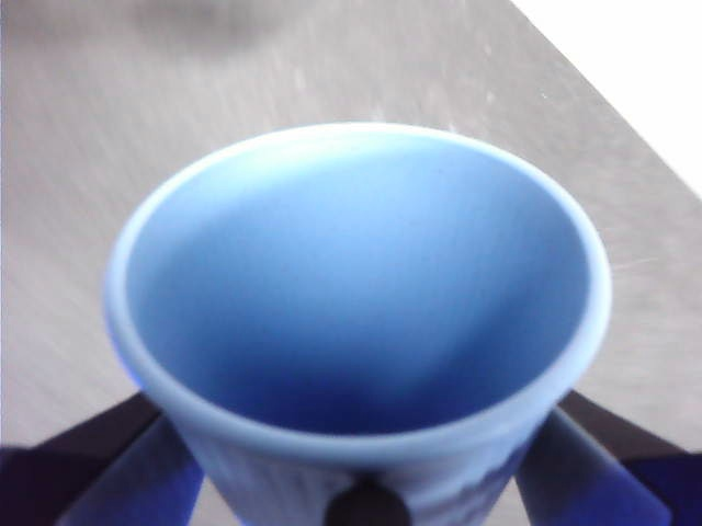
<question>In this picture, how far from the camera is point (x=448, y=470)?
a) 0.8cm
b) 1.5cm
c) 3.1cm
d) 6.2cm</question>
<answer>d</answer>
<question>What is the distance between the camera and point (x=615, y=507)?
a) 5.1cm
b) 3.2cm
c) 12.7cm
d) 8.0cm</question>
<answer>d</answer>
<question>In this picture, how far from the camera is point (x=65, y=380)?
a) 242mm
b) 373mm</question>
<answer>a</answer>
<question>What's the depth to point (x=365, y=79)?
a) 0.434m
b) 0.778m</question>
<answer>a</answer>
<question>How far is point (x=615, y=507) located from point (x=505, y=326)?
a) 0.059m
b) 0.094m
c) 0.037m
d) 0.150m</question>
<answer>c</answer>
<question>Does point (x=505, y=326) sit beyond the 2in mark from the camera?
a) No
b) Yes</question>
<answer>b</answer>
